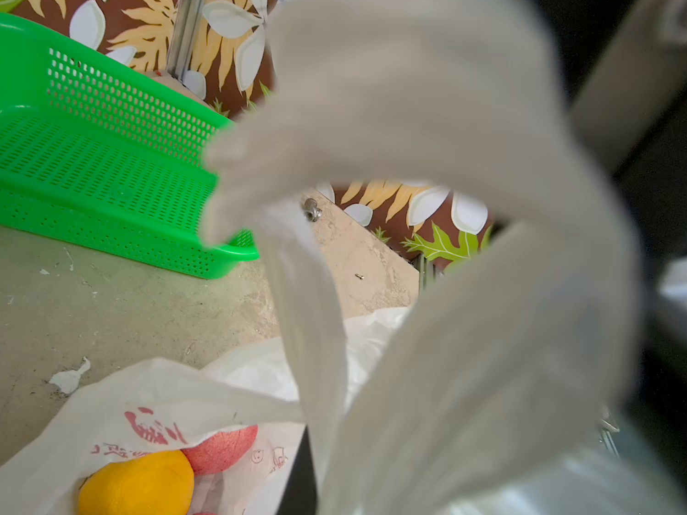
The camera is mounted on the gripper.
In the tool frame, the yellow fruit at pixel (135, 498) is offset from the fingertips by 12 centimetres to the left, 12 centimetres down and 4 centimetres forward.
